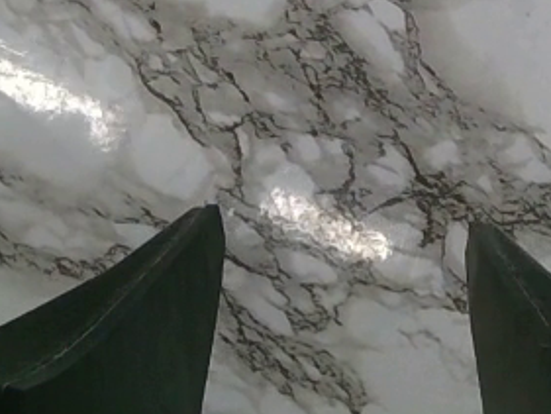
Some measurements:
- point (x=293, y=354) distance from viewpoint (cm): 30.0
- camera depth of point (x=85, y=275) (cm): 27.8
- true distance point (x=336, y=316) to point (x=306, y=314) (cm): 1.2
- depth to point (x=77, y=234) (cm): 27.6
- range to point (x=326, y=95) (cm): 29.6
